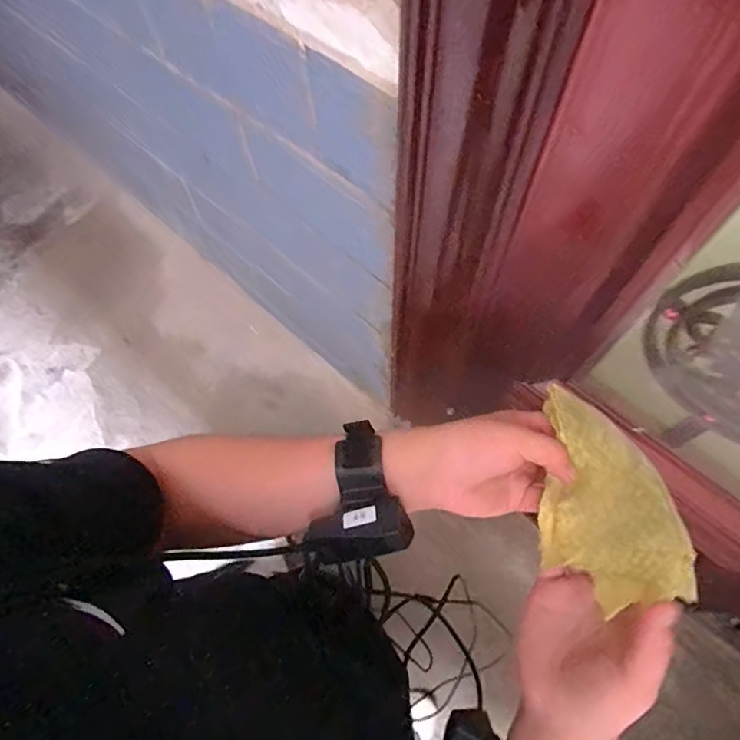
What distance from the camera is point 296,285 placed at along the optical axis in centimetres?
206.1

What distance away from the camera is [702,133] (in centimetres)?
42.7

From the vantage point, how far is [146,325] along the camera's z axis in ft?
6.62

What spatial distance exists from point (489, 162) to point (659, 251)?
211 millimetres

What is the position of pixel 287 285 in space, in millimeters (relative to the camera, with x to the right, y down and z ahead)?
(-336, -345, 2064)

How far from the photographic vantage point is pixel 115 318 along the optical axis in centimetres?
203.4

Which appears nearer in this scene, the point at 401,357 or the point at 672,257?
the point at 672,257

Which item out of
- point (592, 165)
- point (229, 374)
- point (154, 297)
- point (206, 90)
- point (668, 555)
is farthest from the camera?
point (154, 297)

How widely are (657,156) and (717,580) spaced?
769 mm

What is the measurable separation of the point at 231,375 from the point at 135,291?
0.61 meters

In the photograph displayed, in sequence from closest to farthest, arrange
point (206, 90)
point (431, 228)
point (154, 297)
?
1. point (431, 228)
2. point (206, 90)
3. point (154, 297)

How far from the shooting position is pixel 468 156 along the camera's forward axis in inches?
23.74

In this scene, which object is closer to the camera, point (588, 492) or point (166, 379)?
point (588, 492)

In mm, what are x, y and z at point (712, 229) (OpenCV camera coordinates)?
(334, -137, 494)

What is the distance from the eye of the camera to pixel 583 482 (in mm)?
368

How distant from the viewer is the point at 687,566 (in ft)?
1.12

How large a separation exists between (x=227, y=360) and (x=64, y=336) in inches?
28.85

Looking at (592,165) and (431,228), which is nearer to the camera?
(592,165)

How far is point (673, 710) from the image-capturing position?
4.614ft

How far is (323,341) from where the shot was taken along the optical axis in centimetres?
214.5

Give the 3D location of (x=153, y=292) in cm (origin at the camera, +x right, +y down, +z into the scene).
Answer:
(-86.6, -31.1, 202.3)

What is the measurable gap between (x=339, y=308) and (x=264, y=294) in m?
0.31

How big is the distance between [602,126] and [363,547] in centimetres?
43.0
